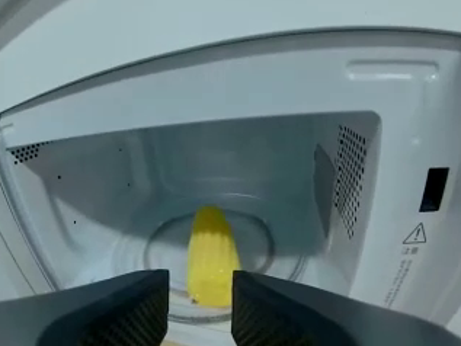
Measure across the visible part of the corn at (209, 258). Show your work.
True size ≈ 4.8 cm
Edges: (188, 258), (237, 258)
Apparent size = 237 − 188 = 49 px
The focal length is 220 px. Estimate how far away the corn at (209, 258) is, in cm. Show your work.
Depth = focal length × true size / apparent size = 220 × 4.8 / 49 = 21.6 cm
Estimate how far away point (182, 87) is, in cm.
9.8
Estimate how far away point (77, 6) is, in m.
0.51
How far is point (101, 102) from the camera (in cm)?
11.5
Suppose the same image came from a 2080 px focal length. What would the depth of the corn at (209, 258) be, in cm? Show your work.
Depth = focal length × true size / apparent size = 2080 × 4.8 / 49 = 203.8 cm
